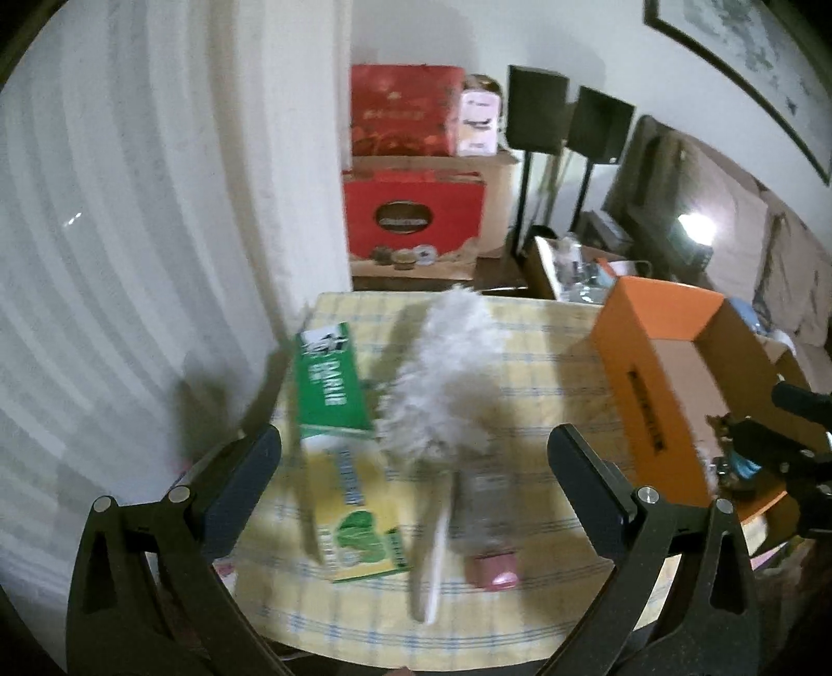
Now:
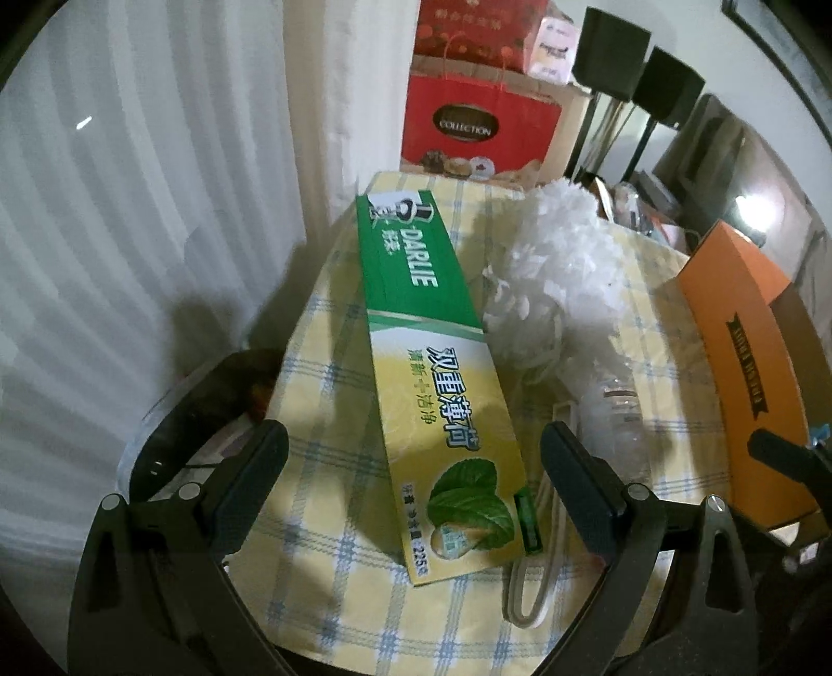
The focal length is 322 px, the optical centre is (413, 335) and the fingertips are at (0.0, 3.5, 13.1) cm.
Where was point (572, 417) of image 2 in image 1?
[449, 481]
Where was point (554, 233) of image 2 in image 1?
[428, 349]
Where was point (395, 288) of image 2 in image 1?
[315, 409]
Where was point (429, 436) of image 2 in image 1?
[335, 498]
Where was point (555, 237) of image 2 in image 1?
[427, 354]
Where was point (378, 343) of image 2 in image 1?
[306, 445]
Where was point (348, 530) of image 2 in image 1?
[287, 550]
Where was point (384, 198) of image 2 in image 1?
[313, 335]
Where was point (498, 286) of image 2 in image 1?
[384, 399]
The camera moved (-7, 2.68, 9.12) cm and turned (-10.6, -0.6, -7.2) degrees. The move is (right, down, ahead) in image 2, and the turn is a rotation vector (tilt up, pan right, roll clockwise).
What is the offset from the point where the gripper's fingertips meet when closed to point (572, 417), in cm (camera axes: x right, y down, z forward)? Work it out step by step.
Same point in image 1: (449, 481)
Lens distortion: too large to triangulate
Estimated depth ≈ 16.0 cm
Right of the camera ≈ 8.9 cm
Down from the camera ≈ 4.6 cm
Offset = (right, down, depth) − fingertips = (8.9, 4.6, 16.0) − (0.0, 3.5, 13.1) = (8.9, 1.1, 2.9) cm
Between the fingers? no
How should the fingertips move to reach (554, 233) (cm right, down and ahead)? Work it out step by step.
Same point in image 1: (428, 349)
Lens distortion: too large to triangulate
Estimated depth ≈ 17.9 cm
Right of the camera ≈ 8.7 cm
Down from the camera ≈ -6.4 cm
Offset = (right, down, depth) − fingertips = (8.7, -6.4, 17.9) − (0.0, 3.5, 13.1) = (8.7, -9.9, 4.8) cm
Between the fingers? no
